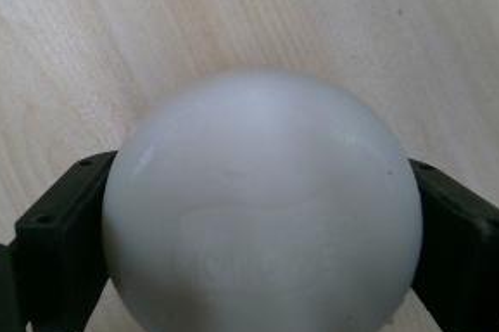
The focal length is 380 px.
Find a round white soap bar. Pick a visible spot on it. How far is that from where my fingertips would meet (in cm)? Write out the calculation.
Where the fingertips would meet: pixel (241, 168), depth ≈ 11.2 cm
Round white soap bar: pixel (261, 204), depth ≈ 6.6 cm
Forward = object depth − fingertip depth = 6.6 − 11.2 = -4.6 cm
Right of the fingertips ≈ 0.0 cm
Down from the fingertips ≈ 0.4 cm
Total distance = √(forward² + right² + down²) = √((-4.6)² + 0.0² + 0.4²) = 4.6 cm
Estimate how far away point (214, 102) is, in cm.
6.9
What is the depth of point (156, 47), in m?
0.119
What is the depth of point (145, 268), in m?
0.070
